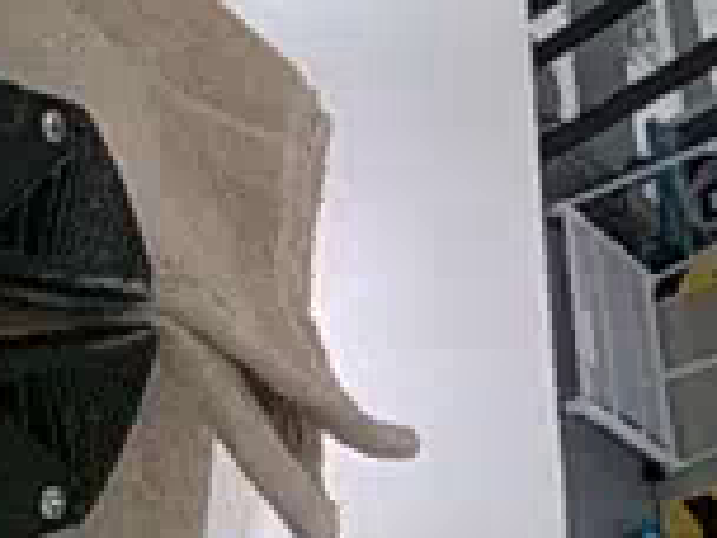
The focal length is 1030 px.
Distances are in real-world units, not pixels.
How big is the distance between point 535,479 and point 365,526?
13.0 centimetres

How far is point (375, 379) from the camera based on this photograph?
0.459 meters

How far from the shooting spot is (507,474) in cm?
49.8

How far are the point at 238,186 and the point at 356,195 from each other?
0.387 feet

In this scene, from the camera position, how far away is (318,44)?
54.4 centimetres

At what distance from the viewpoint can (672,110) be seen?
3.234m

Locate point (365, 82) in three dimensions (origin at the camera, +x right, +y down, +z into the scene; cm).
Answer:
(0.6, -10.0, 56.0)

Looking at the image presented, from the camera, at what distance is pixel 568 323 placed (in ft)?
7.511

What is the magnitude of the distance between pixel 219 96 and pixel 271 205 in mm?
47

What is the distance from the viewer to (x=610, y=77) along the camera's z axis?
3175mm

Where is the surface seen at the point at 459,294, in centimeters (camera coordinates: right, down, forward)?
(5.4, 1.4, 53.5)

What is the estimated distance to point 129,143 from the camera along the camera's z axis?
369 mm

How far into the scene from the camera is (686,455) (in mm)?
2281

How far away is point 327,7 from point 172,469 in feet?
1.006

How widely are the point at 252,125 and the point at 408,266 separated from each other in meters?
0.133

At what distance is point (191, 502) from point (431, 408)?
16.5 cm

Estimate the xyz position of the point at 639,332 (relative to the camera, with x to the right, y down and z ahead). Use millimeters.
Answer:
(681, 154, 2415)

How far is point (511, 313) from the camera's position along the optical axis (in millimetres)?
565
